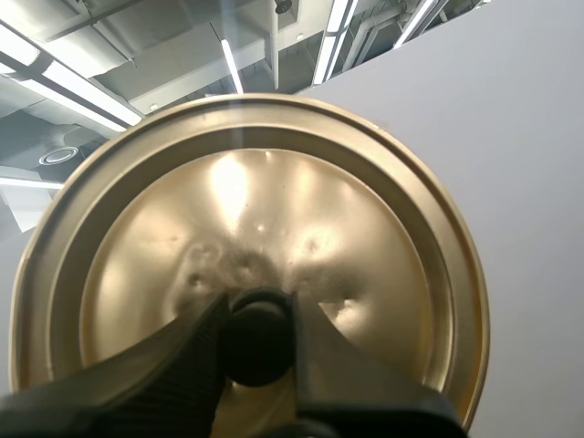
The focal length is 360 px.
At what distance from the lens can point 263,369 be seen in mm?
112

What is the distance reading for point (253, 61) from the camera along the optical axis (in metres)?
3.10

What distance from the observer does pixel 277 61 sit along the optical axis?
137.89 inches

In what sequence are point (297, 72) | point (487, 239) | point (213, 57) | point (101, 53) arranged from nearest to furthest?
point (487, 239) → point (101, 53) → point (213, 57) → point (297, 72)

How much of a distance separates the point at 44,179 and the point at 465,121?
9.753ft

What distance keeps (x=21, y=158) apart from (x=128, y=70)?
98.7 cm

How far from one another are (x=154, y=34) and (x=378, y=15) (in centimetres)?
178.8

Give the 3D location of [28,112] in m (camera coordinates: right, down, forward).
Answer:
(-1.746, -0.673, 2.272)

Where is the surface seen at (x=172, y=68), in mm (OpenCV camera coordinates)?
(-961, -1124, 2677)

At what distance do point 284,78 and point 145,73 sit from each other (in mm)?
1395

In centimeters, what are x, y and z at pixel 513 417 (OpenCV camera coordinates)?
(26.3, 24.6, 42.9)

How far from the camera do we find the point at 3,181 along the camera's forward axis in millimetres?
2316

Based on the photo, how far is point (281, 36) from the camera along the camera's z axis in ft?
9.68

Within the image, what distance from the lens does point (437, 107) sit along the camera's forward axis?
44.5 cm

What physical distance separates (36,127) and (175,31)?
3.780 ft

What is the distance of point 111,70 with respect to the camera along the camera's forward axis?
2495 mm

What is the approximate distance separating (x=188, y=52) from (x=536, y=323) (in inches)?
109.57

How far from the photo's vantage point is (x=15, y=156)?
2.48m

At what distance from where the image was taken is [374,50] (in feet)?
10.64

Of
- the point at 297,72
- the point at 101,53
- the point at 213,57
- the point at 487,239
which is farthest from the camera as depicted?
the point at 297,72

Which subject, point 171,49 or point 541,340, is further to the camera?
point 171,49

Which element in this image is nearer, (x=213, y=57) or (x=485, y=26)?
(x=485, y=26)

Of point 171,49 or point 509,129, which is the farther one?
point 171,49
